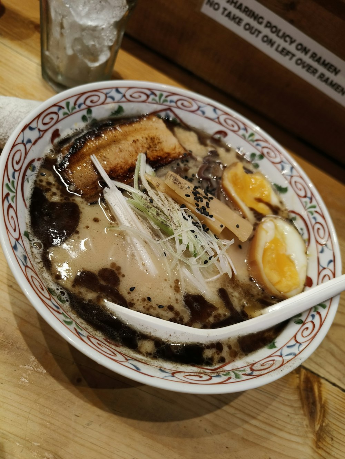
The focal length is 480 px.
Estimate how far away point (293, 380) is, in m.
0.291
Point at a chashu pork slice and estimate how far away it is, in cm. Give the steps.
Position in the image: (118, 152)
Edge pixels: (60, 170), (173, 134)
Span in the image = √((173 - 60)² + (170 - 134)²) = 119 px
Physical span ≈ 7.7 cm
Distance from the camera = focal length × physical span / span in the image = 480 × 7.7 / 119 = 31.1 cm
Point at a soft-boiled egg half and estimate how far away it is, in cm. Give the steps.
Position in the image: (278, 257)
Edge pixels: (270, 216), (285, 297)
Span in the image = √((285 - 270)² + (297 - 216)²) = 82 px
Physical span ≈ 5.2 cm
Distance from the camera = focal length × physical span / span in the image = 480 × 5.2 / 82 = 30.4 cm
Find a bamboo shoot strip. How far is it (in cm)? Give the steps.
Position in the image: (211, 210)
Edge pixels: (165, 177), (249, 236)
Span in the image = √((249 - 165)² + (236 - 177)²) = 103 px
Physical span ≈ 6.5 cm
Distance from the camera = focal length × physical span / span in the image = 480 × 6.5 / 103 = 30.3 cm
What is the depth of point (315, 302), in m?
0.284
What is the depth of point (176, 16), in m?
0.368
